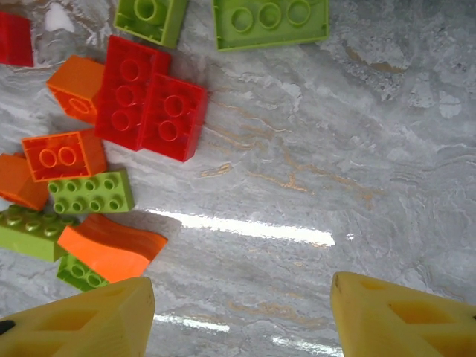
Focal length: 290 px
In a swap of the lime green plastic brick located at (247, 24) and the orange lego located at (117, 251), is the lime green plastic brick located at (247, 24)'s trip across the image toward the left or right?
Options: right | left
Answer:
left
Looking from the bottom of the picture upward, is the lime green plastic brick located at (247, 24) seen later than the orange lego located at (117, 251)?
Options: yes | no
Answer:
yes
To check whether a tray fits between them, you run a ruler from the lime green plastic brick located at (247, 24) toward the orange lego located at (117, 251). Which way in the picture does it point, left or right?
Options: right | left
Answer:
left
